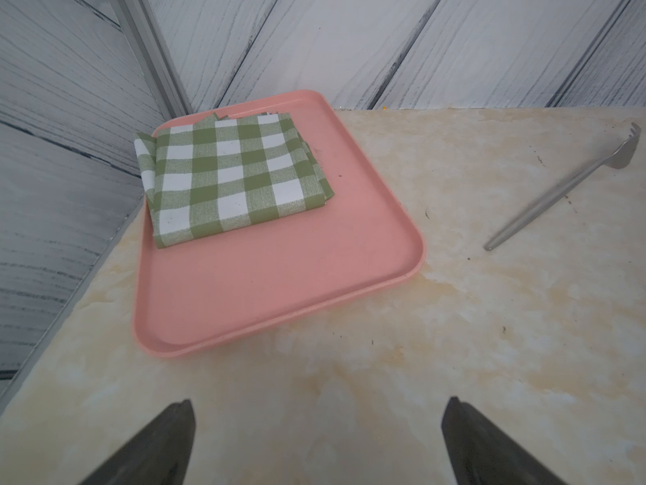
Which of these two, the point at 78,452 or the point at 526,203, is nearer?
the point at 78,452

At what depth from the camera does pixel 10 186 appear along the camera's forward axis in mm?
219

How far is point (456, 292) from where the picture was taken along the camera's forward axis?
198 mm

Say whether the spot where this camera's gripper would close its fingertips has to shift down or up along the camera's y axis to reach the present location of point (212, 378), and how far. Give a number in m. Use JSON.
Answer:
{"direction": "down", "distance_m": 0.026}

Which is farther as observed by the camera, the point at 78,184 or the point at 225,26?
the point at 225,26

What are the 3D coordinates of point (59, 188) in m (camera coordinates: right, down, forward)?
(-0.263, -0.050, 0.256)

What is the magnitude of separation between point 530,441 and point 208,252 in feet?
0.77

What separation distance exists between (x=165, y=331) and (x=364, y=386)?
0.455 feet

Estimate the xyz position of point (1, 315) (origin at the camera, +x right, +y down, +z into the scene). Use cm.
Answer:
(-27.7, 5.8, 21.5)

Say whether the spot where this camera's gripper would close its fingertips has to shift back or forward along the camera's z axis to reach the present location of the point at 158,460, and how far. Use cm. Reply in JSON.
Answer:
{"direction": "back", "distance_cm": 2.4}

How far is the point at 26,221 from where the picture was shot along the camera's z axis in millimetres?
230

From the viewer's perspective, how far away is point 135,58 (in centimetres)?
33.5

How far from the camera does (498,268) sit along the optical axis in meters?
0.21

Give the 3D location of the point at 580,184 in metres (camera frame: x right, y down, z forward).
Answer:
(0.235, -0.050, 0.266)

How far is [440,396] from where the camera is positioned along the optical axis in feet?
0.52

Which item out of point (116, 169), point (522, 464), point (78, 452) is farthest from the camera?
point (116, 169)

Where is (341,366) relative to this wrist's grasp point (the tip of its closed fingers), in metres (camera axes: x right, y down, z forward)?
(0.017, 0.019, 0.074)

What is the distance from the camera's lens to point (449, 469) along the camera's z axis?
0.446 feet

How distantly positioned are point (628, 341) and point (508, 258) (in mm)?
77

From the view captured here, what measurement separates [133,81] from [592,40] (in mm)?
568

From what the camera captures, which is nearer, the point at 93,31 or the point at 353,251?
the point at 353,251

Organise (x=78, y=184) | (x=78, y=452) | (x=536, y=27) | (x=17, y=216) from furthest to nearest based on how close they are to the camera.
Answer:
(x=536, y=27), (x=78, y=184), (x=17, y=216), (x=78, y=452)

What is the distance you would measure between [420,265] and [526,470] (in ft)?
0.47

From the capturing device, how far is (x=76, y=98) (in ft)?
0.88

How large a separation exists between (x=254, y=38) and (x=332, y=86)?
114mm

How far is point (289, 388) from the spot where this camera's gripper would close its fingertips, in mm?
74

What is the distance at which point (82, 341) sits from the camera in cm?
18.3
